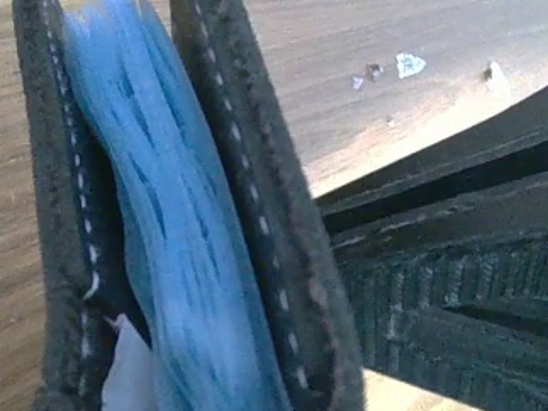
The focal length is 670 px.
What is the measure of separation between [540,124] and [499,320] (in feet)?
0.113

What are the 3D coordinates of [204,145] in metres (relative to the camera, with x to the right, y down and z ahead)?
(-0.007, -0.006, 0.069)

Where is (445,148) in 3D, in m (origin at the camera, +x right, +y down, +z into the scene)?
(0.024, -0.008, 0.094)

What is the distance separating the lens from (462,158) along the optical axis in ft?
0.301

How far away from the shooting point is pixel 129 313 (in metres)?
0.061

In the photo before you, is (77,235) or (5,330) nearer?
(77,235)

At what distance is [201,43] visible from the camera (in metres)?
0.069

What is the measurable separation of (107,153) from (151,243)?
0.041 feet

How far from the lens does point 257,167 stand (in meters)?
0.059

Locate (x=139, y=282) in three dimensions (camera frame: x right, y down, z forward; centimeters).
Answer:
(-1.3, 0.7, 6.3)

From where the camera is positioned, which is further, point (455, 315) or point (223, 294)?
point (455, 315)

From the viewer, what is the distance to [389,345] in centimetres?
9.5

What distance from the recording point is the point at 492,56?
0.288 metres

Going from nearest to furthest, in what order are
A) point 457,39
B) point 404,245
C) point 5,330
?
point 404,245
point 5,330
point 457,39

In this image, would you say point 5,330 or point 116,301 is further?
point 5,330

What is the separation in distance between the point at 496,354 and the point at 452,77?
182mm

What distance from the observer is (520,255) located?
78mm

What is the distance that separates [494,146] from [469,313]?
0.030m

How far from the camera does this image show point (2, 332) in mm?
127

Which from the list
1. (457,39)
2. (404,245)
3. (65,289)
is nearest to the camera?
(65,289)

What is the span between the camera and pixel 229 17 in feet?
0.219

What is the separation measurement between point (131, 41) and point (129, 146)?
0.014 m
